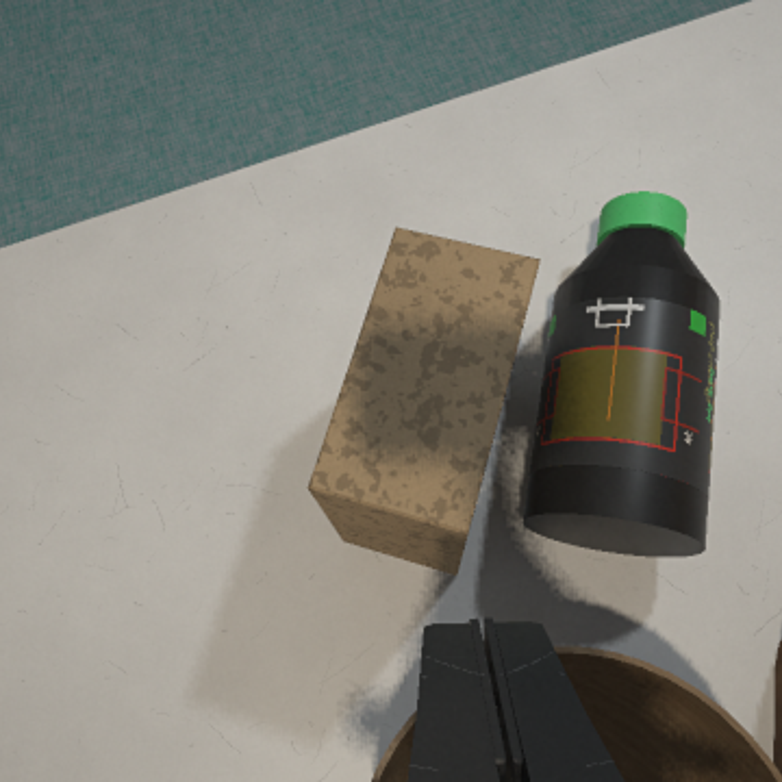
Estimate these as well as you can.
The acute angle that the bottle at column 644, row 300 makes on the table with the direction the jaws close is 77 deg.
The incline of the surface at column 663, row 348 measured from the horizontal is 10 deg.
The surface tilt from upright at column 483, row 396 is 90 deg.
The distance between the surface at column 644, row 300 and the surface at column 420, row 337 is 8.1 centimetres.
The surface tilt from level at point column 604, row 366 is 25 deg.
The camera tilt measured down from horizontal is 70 deg.
